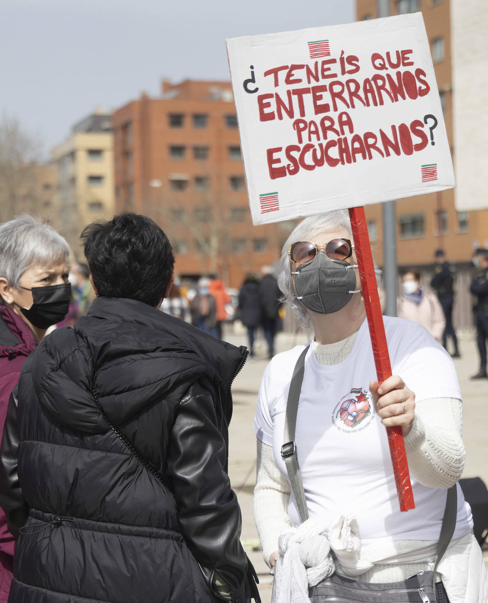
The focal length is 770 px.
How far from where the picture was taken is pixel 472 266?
126 ft

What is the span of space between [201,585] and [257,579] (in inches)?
14.4

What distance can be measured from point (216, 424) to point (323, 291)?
1.85ft

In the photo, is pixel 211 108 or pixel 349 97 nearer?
pixel 349 97

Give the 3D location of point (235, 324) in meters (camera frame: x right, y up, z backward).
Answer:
(-0.31, -0.87, -29.27)

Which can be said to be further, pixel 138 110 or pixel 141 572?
pixel 138 110

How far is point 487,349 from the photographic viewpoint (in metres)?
14.6

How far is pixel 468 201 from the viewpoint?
28.2 feet

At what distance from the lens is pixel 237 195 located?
7100cm

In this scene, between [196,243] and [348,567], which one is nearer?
[348,567]

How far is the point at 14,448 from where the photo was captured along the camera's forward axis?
7.93 ft

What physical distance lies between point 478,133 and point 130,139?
2827 inches

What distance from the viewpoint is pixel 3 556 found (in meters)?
2.76

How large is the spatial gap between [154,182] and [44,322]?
64144 mm

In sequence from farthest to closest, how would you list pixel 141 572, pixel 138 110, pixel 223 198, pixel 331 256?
pixel 138 110, pixel 223 198, pixel 331 256, pixel 141 572

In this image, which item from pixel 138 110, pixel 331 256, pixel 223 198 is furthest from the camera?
pixel 138 110

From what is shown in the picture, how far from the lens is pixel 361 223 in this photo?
2.18 m

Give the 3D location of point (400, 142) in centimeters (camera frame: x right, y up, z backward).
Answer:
(44, 45, -219)

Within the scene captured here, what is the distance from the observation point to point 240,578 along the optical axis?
2.21 m

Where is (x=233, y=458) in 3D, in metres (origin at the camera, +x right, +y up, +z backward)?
(-0.10, -1.56, -7.72)

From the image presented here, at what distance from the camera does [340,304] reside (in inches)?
97.4

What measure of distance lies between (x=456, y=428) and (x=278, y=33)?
4.05ft

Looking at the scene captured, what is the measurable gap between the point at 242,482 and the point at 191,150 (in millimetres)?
68722
